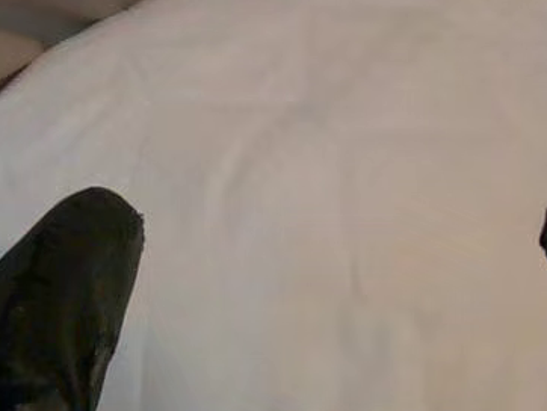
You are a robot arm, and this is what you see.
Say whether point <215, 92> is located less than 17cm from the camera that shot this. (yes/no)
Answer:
no
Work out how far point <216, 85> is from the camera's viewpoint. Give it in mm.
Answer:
376mm
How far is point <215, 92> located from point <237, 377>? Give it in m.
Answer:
0.174m
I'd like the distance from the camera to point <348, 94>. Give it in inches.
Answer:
14.7in
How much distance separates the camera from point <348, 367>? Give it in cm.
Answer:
27.1cm
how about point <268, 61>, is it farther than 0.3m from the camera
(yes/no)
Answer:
yes
